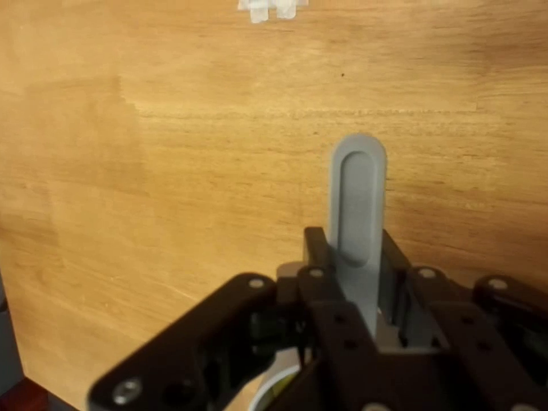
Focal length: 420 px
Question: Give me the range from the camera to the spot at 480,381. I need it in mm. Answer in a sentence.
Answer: In camera coordinates, the spot at 480,381 has a depth of 76 millimetres.

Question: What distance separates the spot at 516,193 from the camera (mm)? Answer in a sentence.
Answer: From where the picture was taken, the spot at 516,193 is about 207 millimetres away.

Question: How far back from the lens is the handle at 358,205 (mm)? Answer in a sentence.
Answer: Seen from the camera, the handle at 358,205 lies at a depth of 145 millimetres.

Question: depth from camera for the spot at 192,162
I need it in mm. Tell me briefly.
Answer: The spot at 192,162 is at a depth of 314 millimetres.

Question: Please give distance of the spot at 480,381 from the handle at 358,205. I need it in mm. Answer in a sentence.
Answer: A straight line from the spot at 480,381 to the handle at 358,205 would be 76 millimetres long.

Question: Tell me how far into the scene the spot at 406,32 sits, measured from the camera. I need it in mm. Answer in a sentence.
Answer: From the viewpoint of this photo, the spot at 406,32 is 214 millimetres away.

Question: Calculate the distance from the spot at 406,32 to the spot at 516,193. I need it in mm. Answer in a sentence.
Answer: The vector from the spot at 406,32 to the spot at 516,193 has a length of 97 millimetres.

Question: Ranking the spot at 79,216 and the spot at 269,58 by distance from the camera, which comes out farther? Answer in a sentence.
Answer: In this photo, of the spot at 79,216 and the spot at 269,58, the more distant one is the spot at 79,216.

